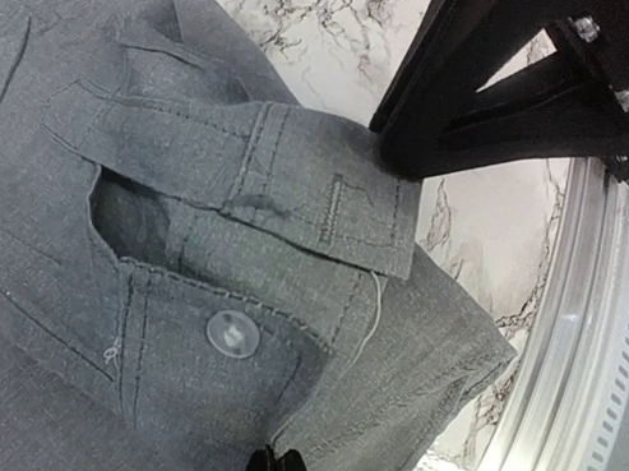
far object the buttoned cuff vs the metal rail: The metal rail
